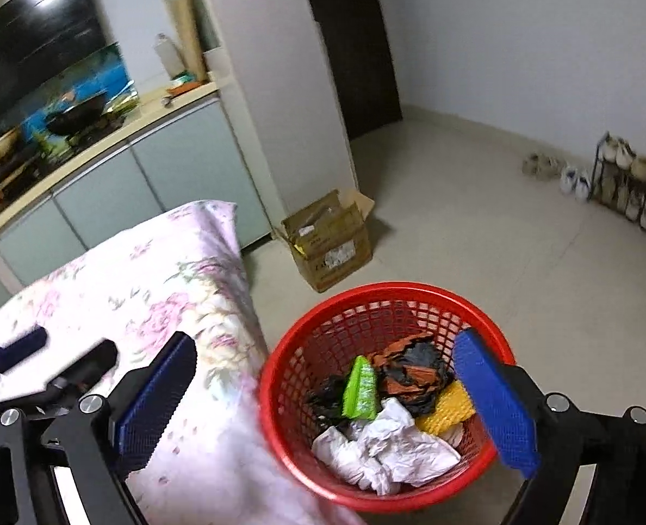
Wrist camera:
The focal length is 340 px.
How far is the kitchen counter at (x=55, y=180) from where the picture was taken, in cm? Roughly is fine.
about 91 centimeters
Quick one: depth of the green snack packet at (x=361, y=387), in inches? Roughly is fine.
about 11 inches
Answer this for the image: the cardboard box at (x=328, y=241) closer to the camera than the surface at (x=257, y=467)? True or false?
false
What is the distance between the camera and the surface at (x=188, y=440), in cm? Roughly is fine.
about 22 centimeters
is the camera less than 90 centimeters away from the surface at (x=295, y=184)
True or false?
false
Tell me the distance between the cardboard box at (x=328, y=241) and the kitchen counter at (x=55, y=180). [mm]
about 1049 millimeters
